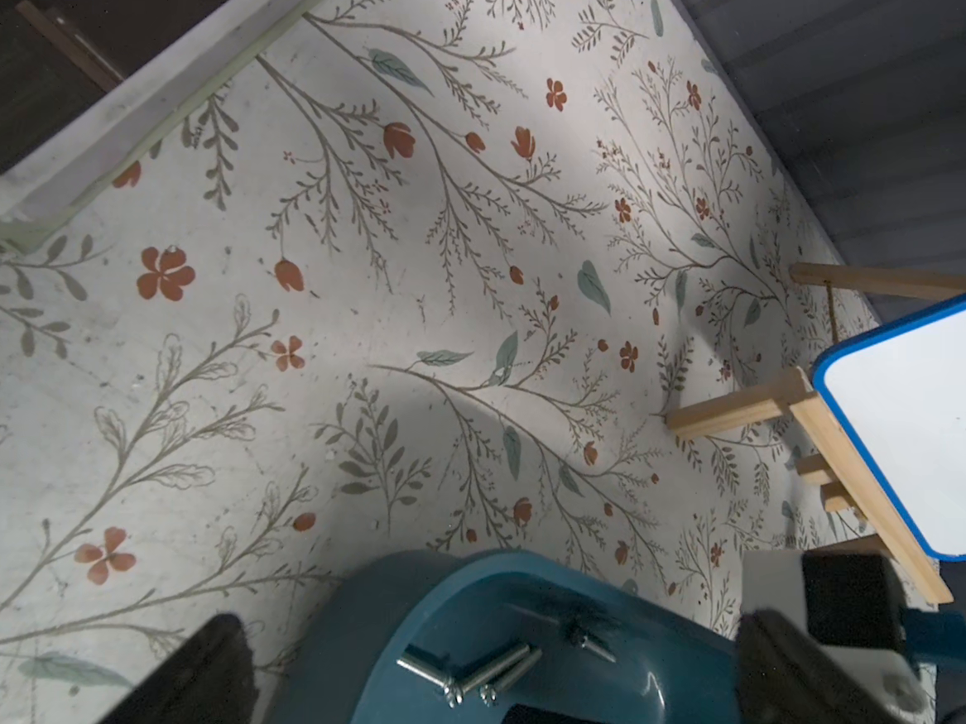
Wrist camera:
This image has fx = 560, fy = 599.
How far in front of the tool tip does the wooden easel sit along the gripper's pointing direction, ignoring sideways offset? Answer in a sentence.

Only counting the approach direction, the wooden easel is forward of the fingertip plane by 0.165m.

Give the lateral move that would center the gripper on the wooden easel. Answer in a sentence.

Centering the tool tip on the wooden easel calls for a sideways translation of 0.184m right.

